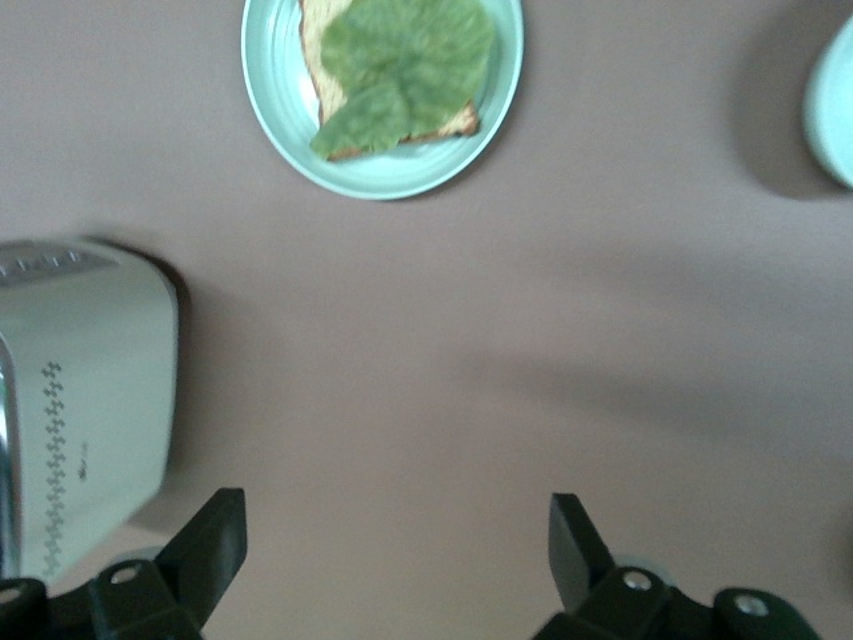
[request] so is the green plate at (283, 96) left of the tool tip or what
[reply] yes
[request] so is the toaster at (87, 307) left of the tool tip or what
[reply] yes
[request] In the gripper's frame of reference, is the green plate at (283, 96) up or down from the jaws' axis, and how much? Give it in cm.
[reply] up 21.5 centimetres
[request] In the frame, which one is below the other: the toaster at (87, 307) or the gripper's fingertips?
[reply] the gripper's fingertips
